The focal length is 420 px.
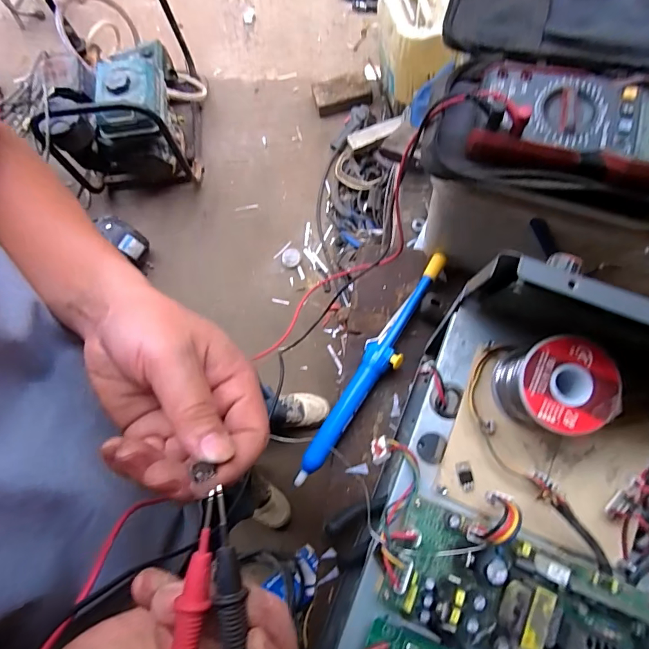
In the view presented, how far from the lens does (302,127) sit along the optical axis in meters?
1.518

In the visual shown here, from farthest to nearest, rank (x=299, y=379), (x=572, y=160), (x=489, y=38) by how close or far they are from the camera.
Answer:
(x=299, y=379) > (x=489, y=38) > (x=572, y=160)

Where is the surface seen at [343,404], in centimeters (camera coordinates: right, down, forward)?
(2.3, 9.3, 48.1)

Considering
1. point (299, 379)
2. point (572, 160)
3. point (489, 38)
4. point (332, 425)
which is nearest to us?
point (572, 160)

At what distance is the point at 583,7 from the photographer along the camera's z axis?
35.7cm

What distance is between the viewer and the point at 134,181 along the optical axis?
142.5 cm

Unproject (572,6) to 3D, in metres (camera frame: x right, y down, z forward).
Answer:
(0.212, -0.269, 0.358)

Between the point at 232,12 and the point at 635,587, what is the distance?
2254 mm

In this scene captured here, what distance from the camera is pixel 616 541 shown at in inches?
11.04

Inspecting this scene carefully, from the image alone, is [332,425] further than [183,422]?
Yes

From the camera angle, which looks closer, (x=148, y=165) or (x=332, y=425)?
(x=332, y=425)

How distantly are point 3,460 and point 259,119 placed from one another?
1.503 meters

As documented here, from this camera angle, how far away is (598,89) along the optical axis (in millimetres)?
310

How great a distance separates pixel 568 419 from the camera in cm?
25.2

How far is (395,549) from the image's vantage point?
0.261 m

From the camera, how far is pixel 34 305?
25.8 centimetres

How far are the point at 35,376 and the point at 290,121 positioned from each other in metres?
1.456

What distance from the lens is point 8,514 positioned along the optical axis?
0.722 feet

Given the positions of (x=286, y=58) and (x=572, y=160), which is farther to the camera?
(x=286, y=58)

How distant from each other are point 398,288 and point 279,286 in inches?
34.24

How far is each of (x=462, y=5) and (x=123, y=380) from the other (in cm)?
42.2

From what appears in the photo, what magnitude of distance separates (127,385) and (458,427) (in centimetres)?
22.7

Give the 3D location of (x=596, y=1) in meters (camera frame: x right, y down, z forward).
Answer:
(0.231, -0.273, 0.356)
